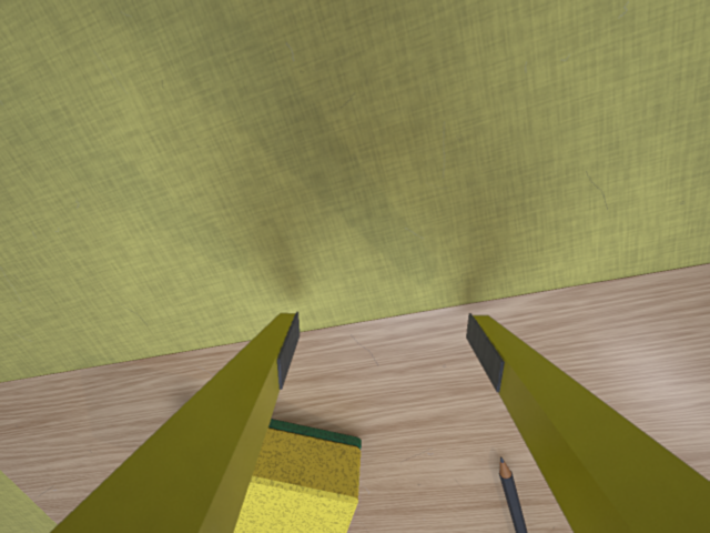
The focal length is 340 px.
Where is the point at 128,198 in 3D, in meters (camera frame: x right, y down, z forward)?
(-0.101, -0.030, 0.149)

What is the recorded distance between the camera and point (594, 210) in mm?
137

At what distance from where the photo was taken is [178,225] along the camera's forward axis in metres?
0.153

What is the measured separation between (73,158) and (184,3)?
80 mm

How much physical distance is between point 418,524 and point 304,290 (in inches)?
7.85

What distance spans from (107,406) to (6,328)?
2.75 inches

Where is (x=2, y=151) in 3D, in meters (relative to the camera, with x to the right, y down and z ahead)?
(-0.151, -0.049, 0.144)

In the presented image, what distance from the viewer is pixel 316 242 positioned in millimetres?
152

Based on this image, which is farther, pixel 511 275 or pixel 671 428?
pixel 671 428

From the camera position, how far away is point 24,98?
0.134 meters

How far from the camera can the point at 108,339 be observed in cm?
18.5

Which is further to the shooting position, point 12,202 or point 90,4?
point 12,202

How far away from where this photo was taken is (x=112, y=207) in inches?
5.95

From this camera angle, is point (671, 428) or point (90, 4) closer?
point (90, 4)

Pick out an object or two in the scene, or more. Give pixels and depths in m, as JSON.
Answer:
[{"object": "pencil", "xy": [511, 498], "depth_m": 0.206}, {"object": "sponge", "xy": [302, 482], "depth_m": 0.172}]

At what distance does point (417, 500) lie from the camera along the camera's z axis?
22.6cm

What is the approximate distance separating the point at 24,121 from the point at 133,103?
0.049 meters

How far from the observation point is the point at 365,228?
0.147m
